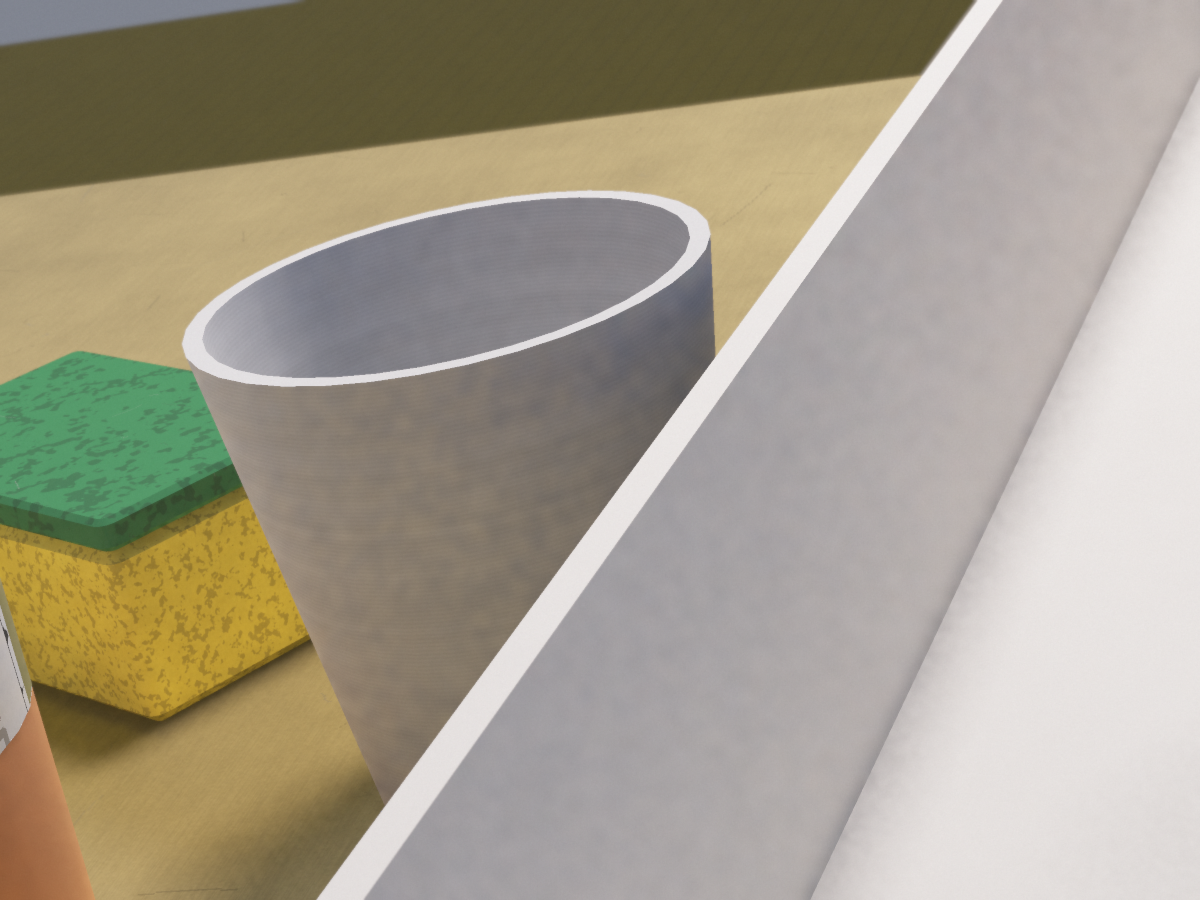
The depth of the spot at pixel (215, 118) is 487 cm.
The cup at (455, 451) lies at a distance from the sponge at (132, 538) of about 11 cm.
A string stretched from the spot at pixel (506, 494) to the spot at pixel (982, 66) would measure 16 cm.
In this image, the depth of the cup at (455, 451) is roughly 43 cm.
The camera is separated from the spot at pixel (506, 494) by 43 cm.
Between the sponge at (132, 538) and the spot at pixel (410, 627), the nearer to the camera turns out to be the spot at pixel (410, 627).
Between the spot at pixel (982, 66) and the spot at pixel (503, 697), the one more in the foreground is the spot at pixel (503, 697).
